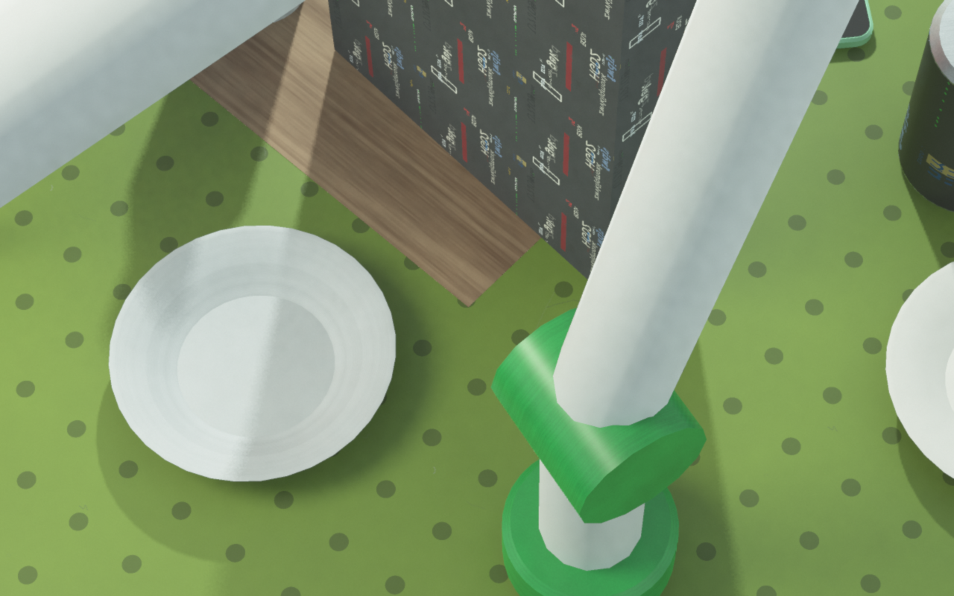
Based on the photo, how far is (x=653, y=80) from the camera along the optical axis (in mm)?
977

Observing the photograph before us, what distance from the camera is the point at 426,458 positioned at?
108.1 cm

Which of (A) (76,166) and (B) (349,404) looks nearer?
(B) (349,404)

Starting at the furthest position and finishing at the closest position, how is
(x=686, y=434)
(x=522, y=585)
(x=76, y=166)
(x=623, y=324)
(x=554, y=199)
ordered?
(x=76, y=166) > (x=554, y=199) > (x=522, y=585) > (x=686, y=434) > (x=623, y=324)

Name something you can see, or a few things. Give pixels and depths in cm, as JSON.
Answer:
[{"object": "plate", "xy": [252, 353], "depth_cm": 110.6}]

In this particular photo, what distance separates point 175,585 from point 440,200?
0.246 metres

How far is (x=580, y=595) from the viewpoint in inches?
39.73

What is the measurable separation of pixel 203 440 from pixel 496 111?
0.215 m

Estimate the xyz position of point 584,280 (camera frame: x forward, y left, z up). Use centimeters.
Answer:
(112.7, -5.5, 0.9)

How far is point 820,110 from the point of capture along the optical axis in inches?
46.16

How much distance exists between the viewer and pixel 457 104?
1.110 metres

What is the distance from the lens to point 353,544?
1061 mm

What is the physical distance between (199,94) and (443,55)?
0.167 meters

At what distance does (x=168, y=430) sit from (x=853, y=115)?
0.396 metres

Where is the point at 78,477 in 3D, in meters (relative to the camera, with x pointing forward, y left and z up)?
(1.080, 0.194, -0.087)

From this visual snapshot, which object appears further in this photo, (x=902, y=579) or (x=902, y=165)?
(x=902, y=165)

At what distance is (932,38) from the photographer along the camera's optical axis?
106.4 centimetres

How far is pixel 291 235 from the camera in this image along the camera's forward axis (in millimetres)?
1118
